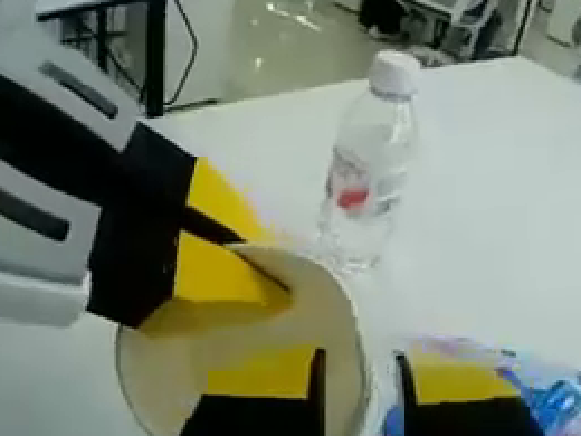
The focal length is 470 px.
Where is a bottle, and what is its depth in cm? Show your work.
Location: (374, 150)
Opposite edges: (333, 152), (406, 170)
Size in pixels = sqrt((406 - 333)**2 + (170 - 152)**2) = 75 px
Physical size ~ 5.4 cm
Distance from the camera = focal length * physical size / size in pixels = 470 * 5.4 / 75 = 33.8 cm
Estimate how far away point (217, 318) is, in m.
0.13
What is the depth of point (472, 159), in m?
0.60
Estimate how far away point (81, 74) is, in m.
0.12
